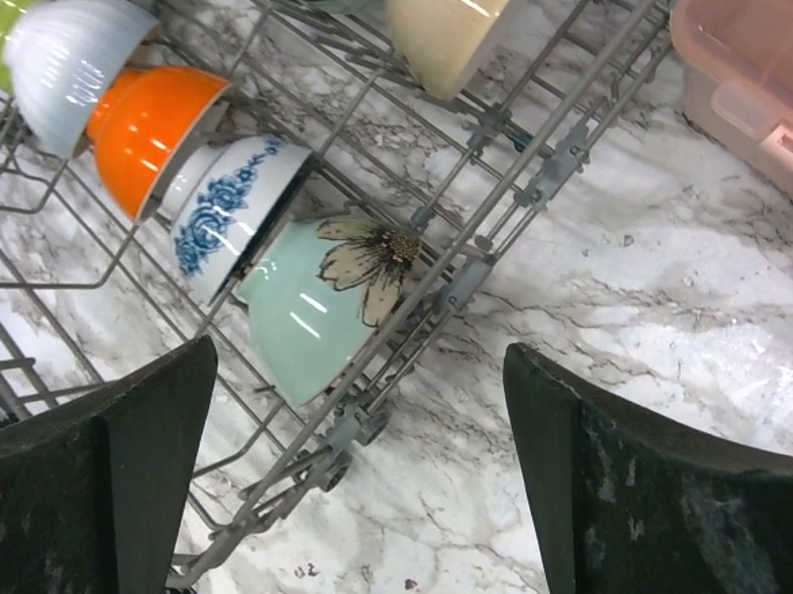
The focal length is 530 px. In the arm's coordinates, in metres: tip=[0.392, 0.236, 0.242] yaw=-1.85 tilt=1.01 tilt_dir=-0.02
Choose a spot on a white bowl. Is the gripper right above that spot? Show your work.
White bowl: pixel (70, 45)
Going straight down, the gripper lands at: (497, 342)
Offset right in the picture ~ -0.232 m
Offset up in the picture ~ 0.189 m
Picture right, in the arm's axes = (cos(yaw), sin(yaw)) = (cos(-1.85), sin(-1.85)) = (-0.276, -0.961)
Picture up, in the arm's axes = (-sin(yaw), cos(yaw)) = (0.961, -0.276)
Move = offset right * picture right + offset up * picture up = -0.232 * (-0.276, -0.961) + 0.189 * (0.961, -0.276) = (0.246, 0.171) m
Goal = tip + move = (0.392, 0.236) + (0.246, 0.171) = (0.638, 0.407) m
Distance to move = sqrt(0.246**2 + 0.171**2) = 0.300 m
Lined up (within 0.02 m)? 0.300 >= 0.02, so no
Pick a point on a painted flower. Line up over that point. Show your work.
Painted flower: pixel (374, 258)
Going straight down, the gripper lands at: (497, 342)
Offset right in the picture ~ -0.037 m
Offset up in the picture ~ 0.043 m
Picture right, in the arm's axes = (cos(yaw), sin(yaw)) = (cos(-1.85), sin(-1.85)) = (-0.276, -0.961)
Picture up, in the arm's axes = (-sin(yaw), cos(yaw)) = (0.961, -0.276)
Move = offset right * picture right + offset up * picture up = -0.037 * (-0.276, -0.961) + 0.043 * (0.961, -0.276) = (0.052, 0.024) m
Goal = tip + move = (0.392, 0.236) + (0.052, 0.024) = (0.444, 0.260) m
Distance to move = sqrt(0.052**2 + 0.024**2) = 0.057 m
Lined up before the move (within 0.02 m)? 0.057 >= 0.02, so no
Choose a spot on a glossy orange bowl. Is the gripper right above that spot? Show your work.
Glossy orange bowl: pixel (146, 116)
Going straight down, the gripper lands at: (497, 342)
Offset right in the picture ~ -0.181 m
Offset up in the picture ~ 0.138 m
Picture right, in the arm's axes = (cos(yaw), sin(yaw)) = (cos(-1.85), sin(-1.85)) = (-0.276, -0.961)
Picture up, in the arm's axes = (-sin(yaw), cos(yaw)) = (0.961, -0.276)
Move = offset right * picture right + offset up * picture up = -0.181 * (-0.276, -0.961) + 0.138 * (0.961, -0.276) = (0.183, 0.136) m
Goal = tip + move = (0.392, 0.236) + (0.183, 0.136) = (0.575, 0.372) m
Distance to move = sqrt(0.183**2 + 0.136**2) = 0.228 m
Lined up (within 0.02 m)? 0.228 >= 0.02, so no
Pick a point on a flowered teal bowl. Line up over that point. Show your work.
Flowered teal bowl: pixel (328, 278)
Going straight down, the gripper lands at: (497, 342)
Offset right in the picture ~ -0.056 m
Offset up in the picture ~ 0.033 m
Picture right, in the arm's axes = (cos(yaw), sin(yaw)) = (cos(-1.85), sin(-1.85)) = (-0.276, -0.961)
Picture up, in the arm's axes = (-sin(yaw), cos(yaw)) = (0.961, -0.276)
Move = offset right * picture right + offset up * picture up = -0.056 * (-0.276, -0.961) + 0.033 * (0.961, -0.276) = (0.047, 0.045) m
Goal = tip + move = (0.392, 0.236) + (0.047, 0.045) = (0.439, 0.281) m
Distance to move = sqrt(0.047**2 + 0.045**2) = 0.065 m
Lined up before the move (within 0.02 m)? 0.065 >= 0.02, so no
